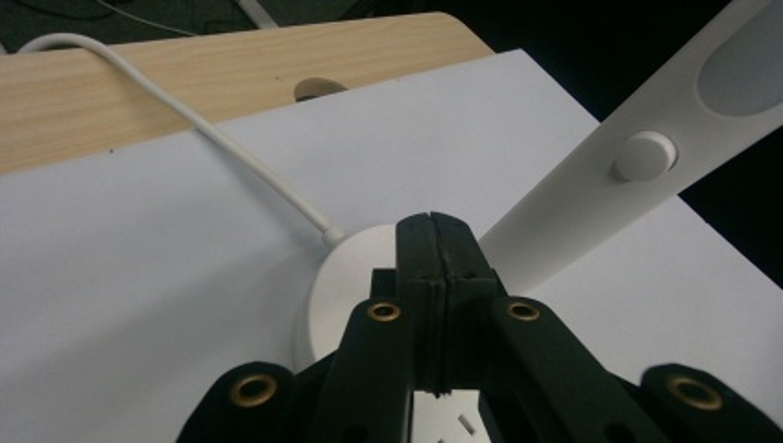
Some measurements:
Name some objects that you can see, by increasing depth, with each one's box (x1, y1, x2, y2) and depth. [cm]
- white desk lamp: [295, 0, 783, 369], 6.7 cm
- white paper sheet: [0, 52, 783, 443], 16.0 cm

